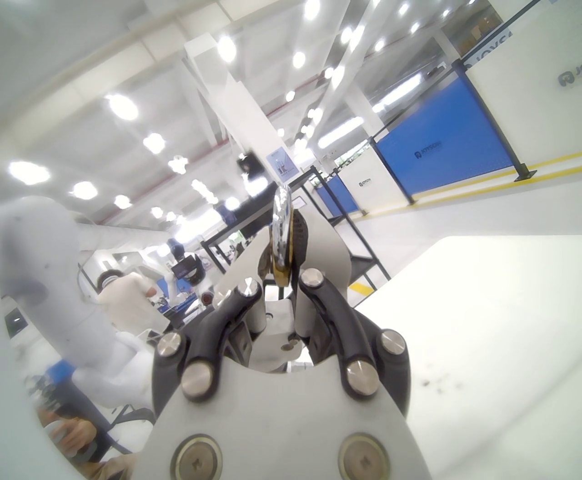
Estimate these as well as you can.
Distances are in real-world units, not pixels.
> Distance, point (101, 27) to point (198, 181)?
3.65 metres
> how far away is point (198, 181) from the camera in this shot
5.70 metres
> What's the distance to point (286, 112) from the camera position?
5.44 metres
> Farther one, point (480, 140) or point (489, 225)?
point (480, 140)
